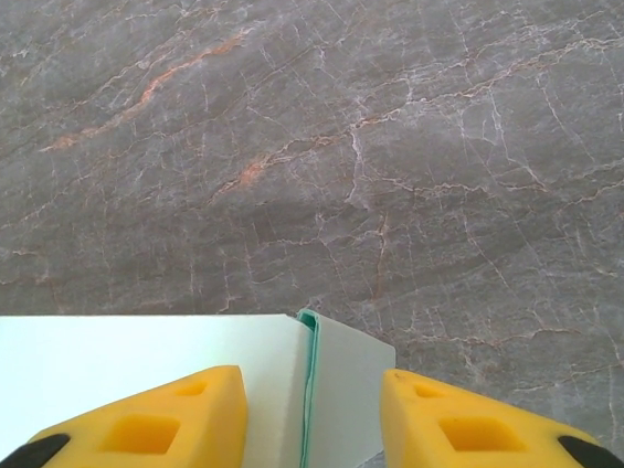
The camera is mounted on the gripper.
How do point (105, 355) and point (557, 99) compare, which is closer to the camera?
point (105, 355)

How do point (371, 83) and the box at (120, 363) compare, which is closer to the camera?
the box at (120, 363)

How do point (615, 174) and point (400, 29) compare, which is closer to the camera?
point (615, 174)

